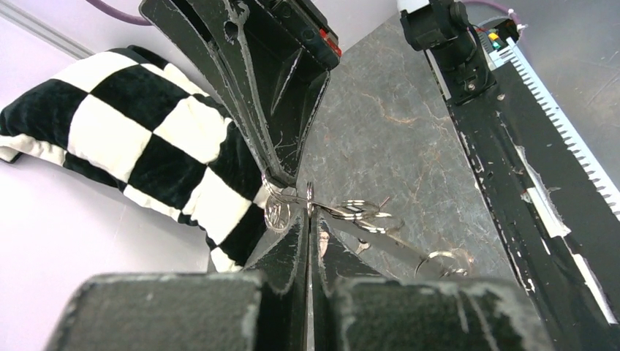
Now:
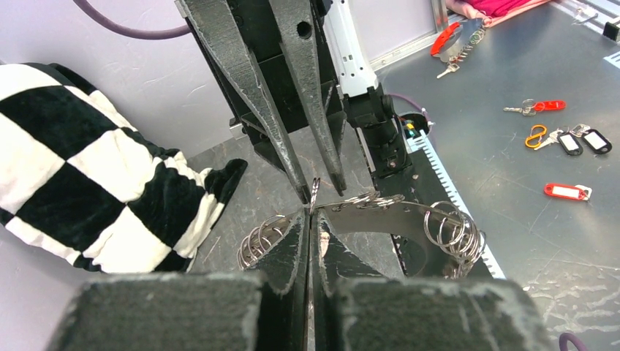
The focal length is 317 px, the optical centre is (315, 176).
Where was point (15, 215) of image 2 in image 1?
[127, 183]
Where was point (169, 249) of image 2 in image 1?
[250, 202]
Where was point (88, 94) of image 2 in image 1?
[162, 68]
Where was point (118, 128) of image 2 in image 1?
[190, 95]
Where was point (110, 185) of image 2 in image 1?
[191, 149]
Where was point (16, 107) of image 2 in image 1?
[107, 91]
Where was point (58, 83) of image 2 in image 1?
[136, 63]
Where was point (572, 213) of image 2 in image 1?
out of view
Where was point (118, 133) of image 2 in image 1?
[191, 100]
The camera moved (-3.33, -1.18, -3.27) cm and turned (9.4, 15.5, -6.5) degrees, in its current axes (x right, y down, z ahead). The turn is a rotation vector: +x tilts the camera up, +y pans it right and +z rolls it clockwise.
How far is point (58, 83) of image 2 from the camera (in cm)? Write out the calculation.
Same point in image 1: (136, 63)
Lens distortion: small
Without the rotation = (136, 63) rotated by (-9.4, -15.5, 6.5) degrees = (29, 74)
Parallax in x = 29 - 58 = -29 px
Pixels from centre = 29 - 315 = -286 px
Depth = (focal length * move right - pixels from centre * move ahead) / parallax = (317 * (-3.33) - (-286) * (-3.27)) / (-29) = (-1055.61 - 935.22) / (-29) = -1990.83 / (-29) = 68.6 cm
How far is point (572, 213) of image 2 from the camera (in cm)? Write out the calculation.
Same point in image 1: out of view, so can't triangulate
Depth ≈ 44.5 cm
